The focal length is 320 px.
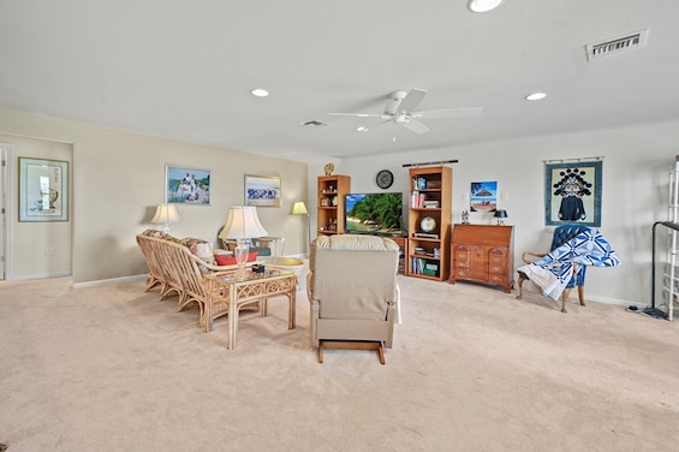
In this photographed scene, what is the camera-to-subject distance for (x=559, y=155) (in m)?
4.73

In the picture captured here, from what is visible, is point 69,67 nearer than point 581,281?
Yes

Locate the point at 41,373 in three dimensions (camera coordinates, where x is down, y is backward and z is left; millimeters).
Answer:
(1003, -2146, 2038)

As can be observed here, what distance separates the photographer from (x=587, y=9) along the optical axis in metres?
1.81

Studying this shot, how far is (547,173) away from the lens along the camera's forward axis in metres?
4.83

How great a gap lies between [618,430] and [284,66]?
10.2 feet

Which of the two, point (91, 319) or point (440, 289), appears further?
point (440, 289)

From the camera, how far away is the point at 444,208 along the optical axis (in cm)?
544

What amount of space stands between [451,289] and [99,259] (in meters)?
5.12

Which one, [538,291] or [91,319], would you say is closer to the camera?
[91,319]

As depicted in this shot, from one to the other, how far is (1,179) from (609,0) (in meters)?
7.20

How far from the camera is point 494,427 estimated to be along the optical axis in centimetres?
181

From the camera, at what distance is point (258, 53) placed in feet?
7.52

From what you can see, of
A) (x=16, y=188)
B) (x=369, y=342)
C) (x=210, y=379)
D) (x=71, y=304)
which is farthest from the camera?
(x=16, y=188)

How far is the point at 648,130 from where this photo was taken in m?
4.15

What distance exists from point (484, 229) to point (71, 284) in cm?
618

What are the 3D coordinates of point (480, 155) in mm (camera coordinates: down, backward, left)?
(-1155, -5371, -2284)

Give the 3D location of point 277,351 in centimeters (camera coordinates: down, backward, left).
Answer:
(100, -258, 50)

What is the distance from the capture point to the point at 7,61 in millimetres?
2414

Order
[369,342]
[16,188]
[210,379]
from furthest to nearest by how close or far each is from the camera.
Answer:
[16,188] > [369,342] > [210,379]

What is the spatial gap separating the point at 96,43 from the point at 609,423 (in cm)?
395

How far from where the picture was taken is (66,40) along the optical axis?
6.86ft

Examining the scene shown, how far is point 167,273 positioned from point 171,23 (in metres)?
2.76
